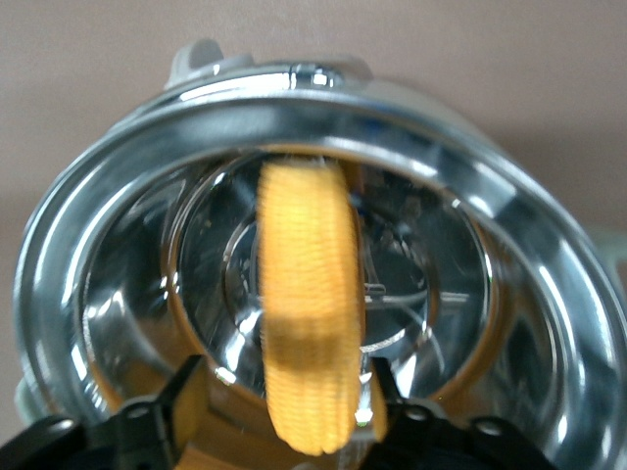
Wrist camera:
To point directly at the corn at (x=312, y=296), which way does the arm need to shift in the wrist camera view, upward or downward? up
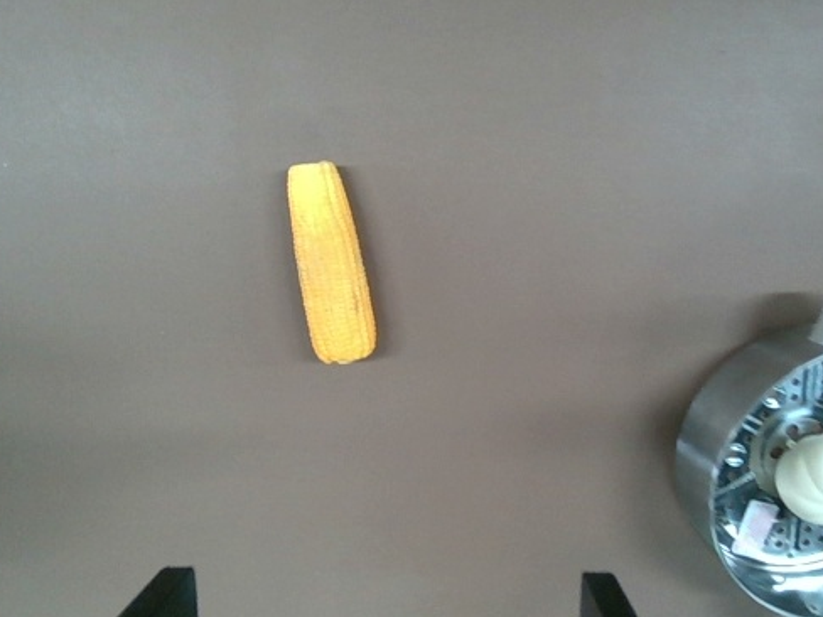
To point directly at the corn at (x=334, y=284), which way does the arm need to shift in the wrist camera view, upward or downward? up
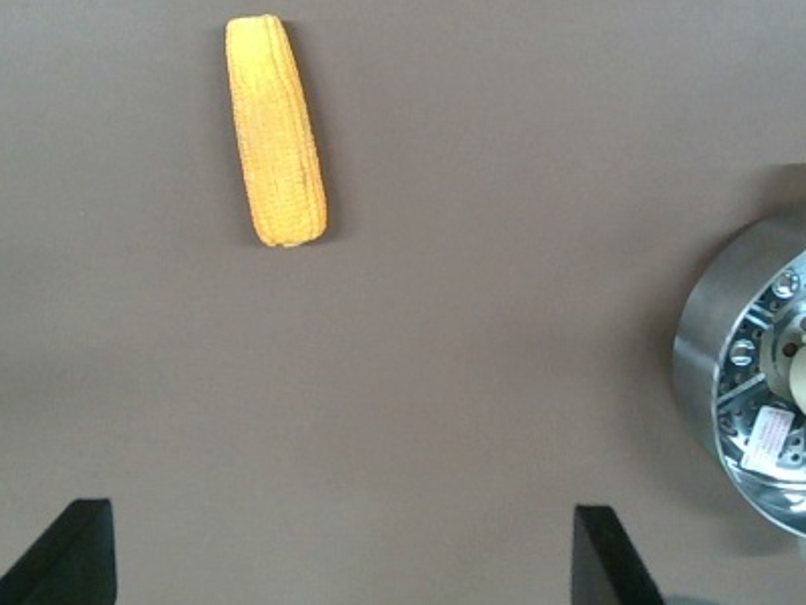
To point directly at the corn at (x=273, y=130), which way does the arm need to shift in the wrist camera view, upward or downward? up
